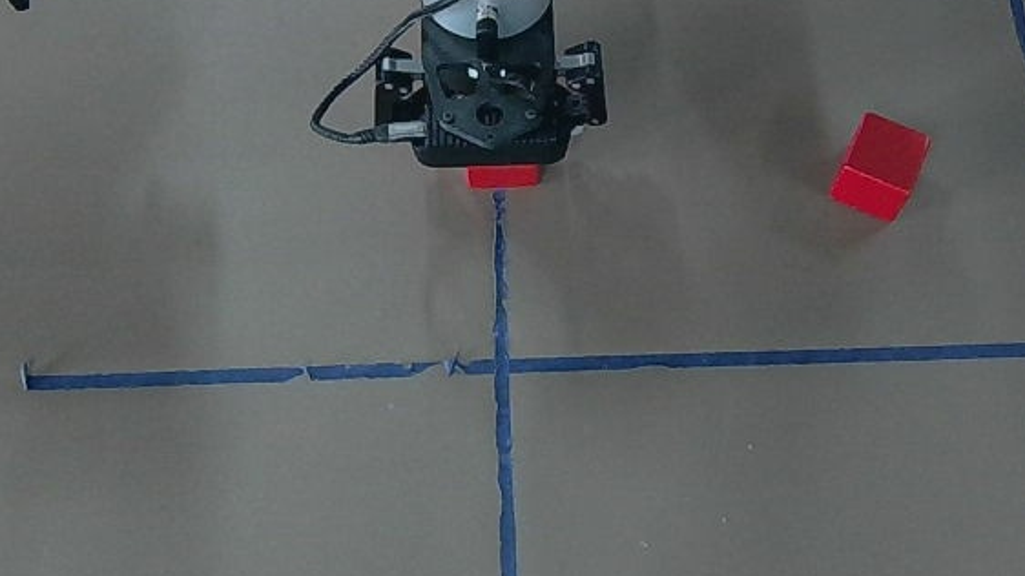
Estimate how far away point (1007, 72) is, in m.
0.949
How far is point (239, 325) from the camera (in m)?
0.842
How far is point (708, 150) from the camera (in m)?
0.912
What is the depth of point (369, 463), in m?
0.808
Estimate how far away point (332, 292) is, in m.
0.852
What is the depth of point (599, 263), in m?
0.870
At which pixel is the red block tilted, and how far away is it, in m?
(878, 175), 0.849 m
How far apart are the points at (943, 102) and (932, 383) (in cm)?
21.8
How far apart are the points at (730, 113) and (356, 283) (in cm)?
29.6
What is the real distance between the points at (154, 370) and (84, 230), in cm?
11.6
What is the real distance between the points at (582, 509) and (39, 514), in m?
0.338
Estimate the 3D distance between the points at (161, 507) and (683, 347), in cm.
34.9
